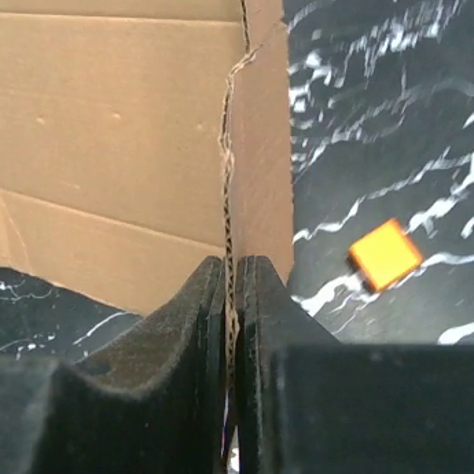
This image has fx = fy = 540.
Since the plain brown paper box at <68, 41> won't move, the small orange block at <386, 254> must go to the left in the image to meet it.
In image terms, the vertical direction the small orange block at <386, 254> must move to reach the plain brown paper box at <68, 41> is up.
